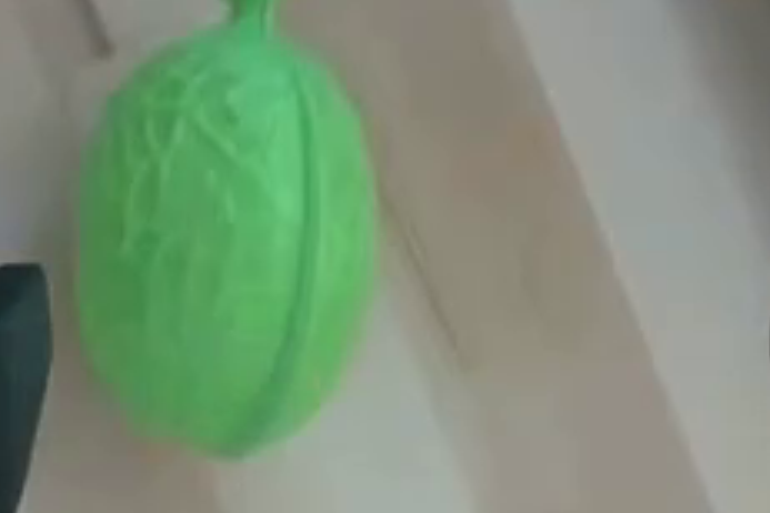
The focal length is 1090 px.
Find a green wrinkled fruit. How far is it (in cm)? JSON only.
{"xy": [225, 274], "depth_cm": 16.2}
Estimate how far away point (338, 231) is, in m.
0.167
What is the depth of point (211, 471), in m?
0.202
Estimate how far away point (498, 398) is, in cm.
20.9
